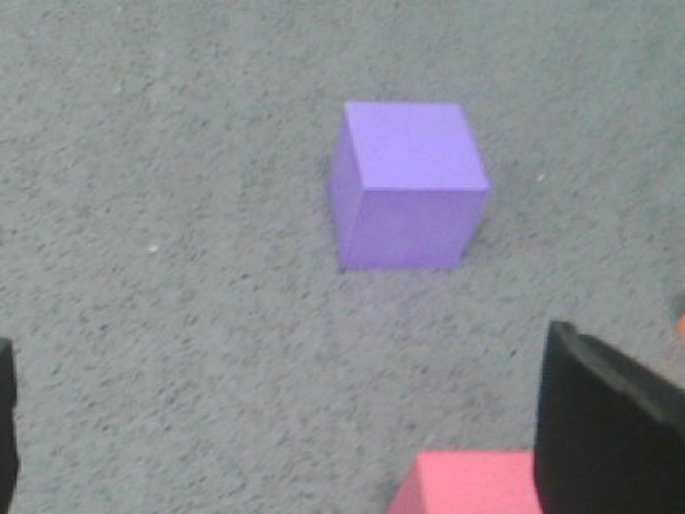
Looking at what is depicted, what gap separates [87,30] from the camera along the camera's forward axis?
505 millimetres

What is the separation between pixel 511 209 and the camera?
0.461 m

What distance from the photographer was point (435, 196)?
0.379 metres

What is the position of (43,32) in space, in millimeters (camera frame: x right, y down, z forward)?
(-189, -142, 497)

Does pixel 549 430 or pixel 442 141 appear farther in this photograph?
pixel 442 141

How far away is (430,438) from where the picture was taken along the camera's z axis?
14.24 inches

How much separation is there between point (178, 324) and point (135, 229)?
63 mm

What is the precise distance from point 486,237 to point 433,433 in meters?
0.124

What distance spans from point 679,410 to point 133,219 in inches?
14.05

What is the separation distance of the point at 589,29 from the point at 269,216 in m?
0.305

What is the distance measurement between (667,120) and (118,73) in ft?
1.141

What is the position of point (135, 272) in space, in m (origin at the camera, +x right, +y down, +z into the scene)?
(-0.101, 0.008, 0.391)

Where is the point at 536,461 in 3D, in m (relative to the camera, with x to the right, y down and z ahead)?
(0.025, 0.026, 0.109)

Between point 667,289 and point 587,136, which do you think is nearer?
point 667,289

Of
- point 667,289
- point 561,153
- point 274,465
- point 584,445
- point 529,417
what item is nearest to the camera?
point 584,445

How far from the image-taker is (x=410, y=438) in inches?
14.17

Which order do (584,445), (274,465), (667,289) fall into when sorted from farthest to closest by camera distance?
(667,289)
(274,465)
(584,445)

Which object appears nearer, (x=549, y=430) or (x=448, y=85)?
(x=549, y=430)

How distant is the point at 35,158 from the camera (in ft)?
1.405

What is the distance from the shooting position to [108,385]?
0.351 meters

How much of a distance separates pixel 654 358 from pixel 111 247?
26.9cm

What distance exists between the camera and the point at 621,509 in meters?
0.091

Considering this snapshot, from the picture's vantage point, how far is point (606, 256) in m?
0.450
